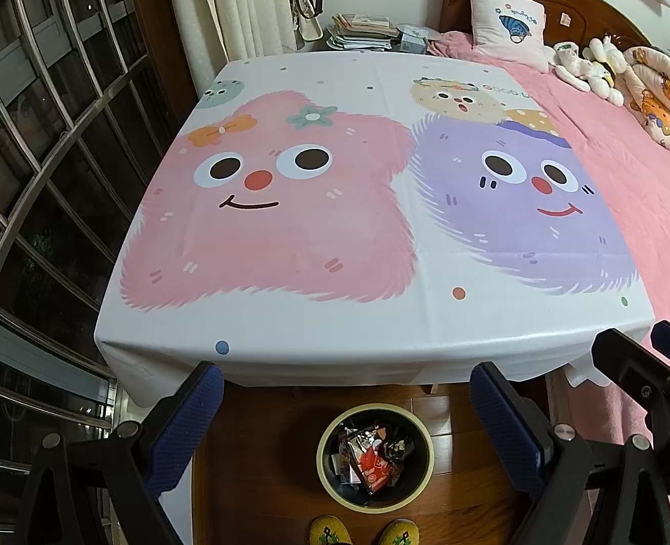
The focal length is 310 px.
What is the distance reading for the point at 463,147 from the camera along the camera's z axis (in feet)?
1.241

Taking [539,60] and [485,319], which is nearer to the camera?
[485,319]

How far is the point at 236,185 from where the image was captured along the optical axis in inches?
13.77

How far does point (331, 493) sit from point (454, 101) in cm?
76.6

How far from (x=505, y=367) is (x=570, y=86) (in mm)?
1349

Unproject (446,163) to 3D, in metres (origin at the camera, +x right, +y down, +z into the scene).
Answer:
(0.139, -0.138, 0.359)

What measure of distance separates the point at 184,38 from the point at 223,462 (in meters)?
1.126

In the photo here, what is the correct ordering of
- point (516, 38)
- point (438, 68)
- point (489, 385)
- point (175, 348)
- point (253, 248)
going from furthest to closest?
point (516, 38) → point (438, 68) → point (253, 248) → point (175, 348) → point (489, 385)

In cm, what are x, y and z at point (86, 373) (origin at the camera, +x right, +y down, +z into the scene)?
(-52.0, 20.7, 47.1)

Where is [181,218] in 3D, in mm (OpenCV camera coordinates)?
(-179, -64, 329)

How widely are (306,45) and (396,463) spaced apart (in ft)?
5.061

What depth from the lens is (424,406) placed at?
0.813m

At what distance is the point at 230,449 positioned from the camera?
2.512 feet

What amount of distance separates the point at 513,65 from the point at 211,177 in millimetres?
1226

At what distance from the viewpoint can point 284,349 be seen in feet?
0.820

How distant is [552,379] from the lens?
0.539 m

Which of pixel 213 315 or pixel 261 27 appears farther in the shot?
pixel 261 27

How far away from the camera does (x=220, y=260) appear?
29.7 cm

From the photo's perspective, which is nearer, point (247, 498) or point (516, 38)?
point (247, 498)

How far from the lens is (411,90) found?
0.462m

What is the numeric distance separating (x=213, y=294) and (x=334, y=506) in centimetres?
74.6

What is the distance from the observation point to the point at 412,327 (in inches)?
10.01

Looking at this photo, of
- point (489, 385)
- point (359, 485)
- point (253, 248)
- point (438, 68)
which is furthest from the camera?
point (359, 485)
